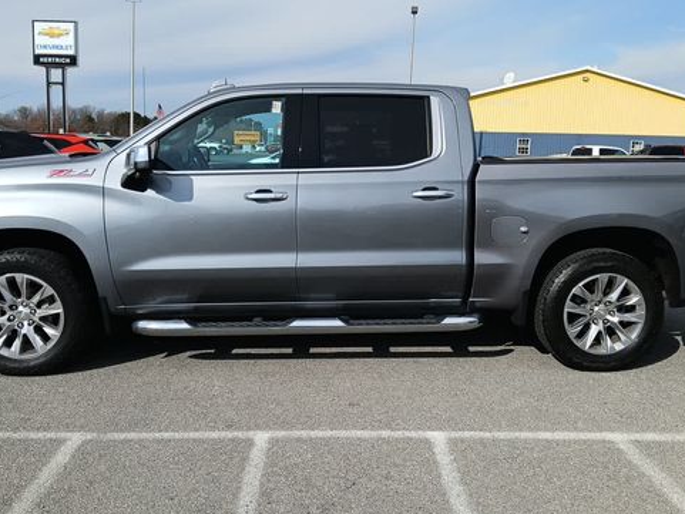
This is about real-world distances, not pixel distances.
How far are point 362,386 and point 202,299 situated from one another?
1.23 metres

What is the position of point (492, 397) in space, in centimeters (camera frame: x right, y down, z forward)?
(94, 89, 447)

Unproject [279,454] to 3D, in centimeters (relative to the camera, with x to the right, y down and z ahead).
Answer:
(-32, 102, 365)

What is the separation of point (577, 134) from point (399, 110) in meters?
47.9

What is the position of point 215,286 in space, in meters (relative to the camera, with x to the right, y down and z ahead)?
(-0.85, 0.20, 4.76)

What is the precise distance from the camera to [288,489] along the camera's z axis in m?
3.30

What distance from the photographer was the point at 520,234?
4.82 meters

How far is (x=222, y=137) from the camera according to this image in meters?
4.83

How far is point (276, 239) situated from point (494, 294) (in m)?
1.55

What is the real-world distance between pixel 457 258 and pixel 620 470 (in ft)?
5.81

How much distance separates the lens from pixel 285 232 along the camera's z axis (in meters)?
4.71

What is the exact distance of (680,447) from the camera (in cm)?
379

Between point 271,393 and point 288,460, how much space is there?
947mm

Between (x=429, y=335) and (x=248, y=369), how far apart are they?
1.59 meters

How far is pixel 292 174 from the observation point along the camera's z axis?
4.72 meters

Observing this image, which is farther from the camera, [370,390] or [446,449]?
[370,390]

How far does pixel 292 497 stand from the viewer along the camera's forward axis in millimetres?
3216

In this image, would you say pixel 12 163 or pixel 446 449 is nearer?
pixel 446 449

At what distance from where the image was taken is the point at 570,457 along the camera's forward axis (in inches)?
144

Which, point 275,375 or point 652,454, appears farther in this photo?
point 275,375

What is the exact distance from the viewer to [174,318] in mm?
4867
